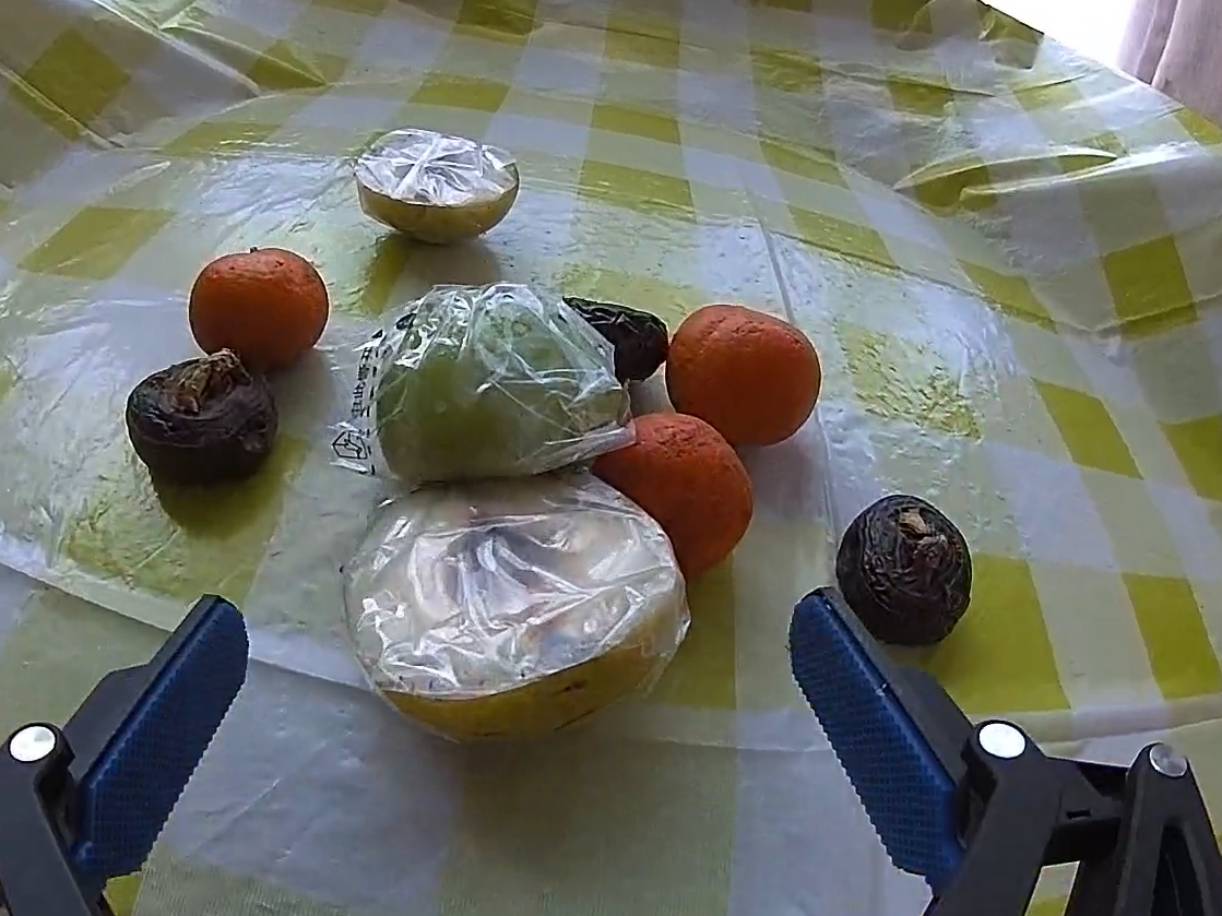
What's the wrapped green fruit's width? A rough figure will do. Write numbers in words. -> Fifty-nine millimetres
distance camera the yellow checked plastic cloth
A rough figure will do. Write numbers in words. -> One hundred fourteen millimetres
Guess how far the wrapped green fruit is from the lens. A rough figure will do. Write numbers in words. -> One hundred thirty-seven millimetres
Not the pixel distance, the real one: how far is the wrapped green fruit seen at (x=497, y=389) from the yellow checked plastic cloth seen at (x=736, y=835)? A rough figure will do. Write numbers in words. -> One hundred seven millimetres
